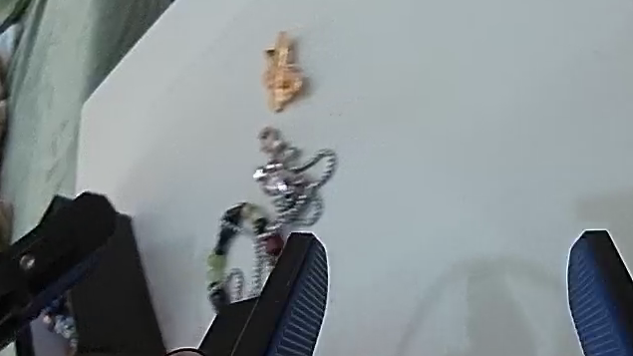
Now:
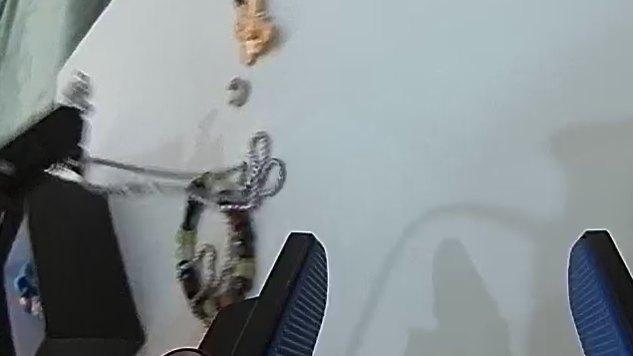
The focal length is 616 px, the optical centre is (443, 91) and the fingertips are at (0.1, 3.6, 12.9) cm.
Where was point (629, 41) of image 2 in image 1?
[625, 98]
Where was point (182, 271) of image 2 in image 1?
[213, 292]
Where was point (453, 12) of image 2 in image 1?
[472, 73]
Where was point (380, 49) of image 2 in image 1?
[406, 103]
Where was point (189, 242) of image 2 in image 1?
[220, 266]
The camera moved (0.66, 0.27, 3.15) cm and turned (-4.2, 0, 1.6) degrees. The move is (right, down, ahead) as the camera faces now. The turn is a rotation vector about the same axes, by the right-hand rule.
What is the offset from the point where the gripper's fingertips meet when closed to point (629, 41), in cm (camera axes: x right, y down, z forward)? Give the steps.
Same point in image 1: (625, 98)
Lens distortion: too large to triangulate
Estimated depth ≈ 16.2 cm
Right of the camera ≈ 5.1 cm
Down from the camera ≈ -1.4 cm
Offset = (right, down, depth) - fingertips = (5.1, -1.4, 16.2) - (0.1, 3.6, 12.9) = (5.0, -5.0, 3.3) cm
If I closed now, would that point be between the fingertips? no
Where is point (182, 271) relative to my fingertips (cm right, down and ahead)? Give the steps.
Same point in image 1: (213, 292)
Lens distortion: large, but it has little effect on this depth
Without the rotation = (213, 292) rotated by (4.2, 0, -1.6) degrees = (223, 249)
Disparity in x = 223 - 182 = 41 px
Pixels from centre = 223 - 443 = -220 px
Depth = (focal length × move right - pixels from centre × move ahead) / disparity = (616 × 0.66 - (-220) × 3.15) / 41 = (406.56 - (-693)) / 41 = 1099.56 / 41 = 26.8 cm
Right of the camera ≈ -12.5 cm
Down from the camera ≈ 8.6 cm
Offset = (right, down, depth) - fingertips = (-12.5, 8.6, 26.8) - (0.1, 3.6, 12.9) = (-12.6, 5.0, 13.9) cm
If I closed now, would that point be between the fingertips? no
